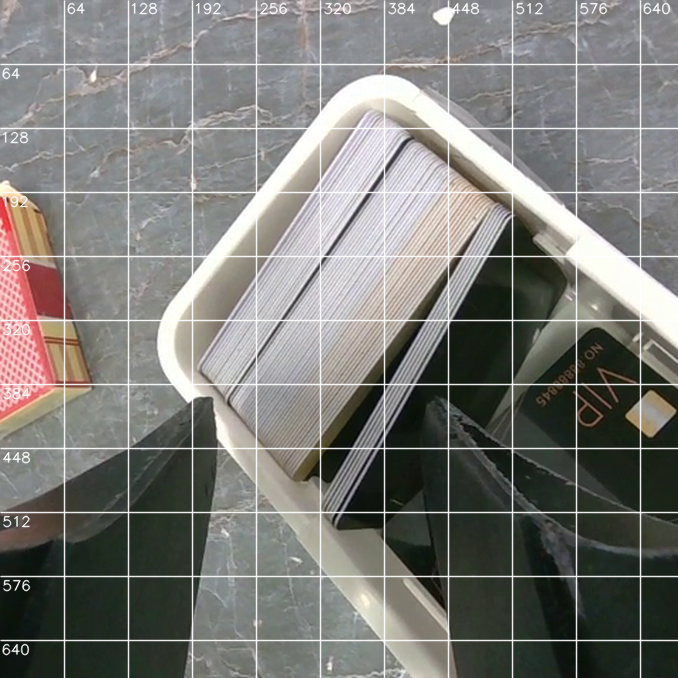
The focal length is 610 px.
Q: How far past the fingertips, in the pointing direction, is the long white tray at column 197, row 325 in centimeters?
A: 2.8 cm
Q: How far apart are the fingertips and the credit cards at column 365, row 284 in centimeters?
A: 3.3 cm
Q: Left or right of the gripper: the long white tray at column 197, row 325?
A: left
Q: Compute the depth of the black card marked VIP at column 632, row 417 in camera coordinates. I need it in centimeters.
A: 16.2 cm
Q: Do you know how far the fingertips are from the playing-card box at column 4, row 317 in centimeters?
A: 17.1 cm
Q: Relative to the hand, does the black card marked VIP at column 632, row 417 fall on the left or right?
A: right
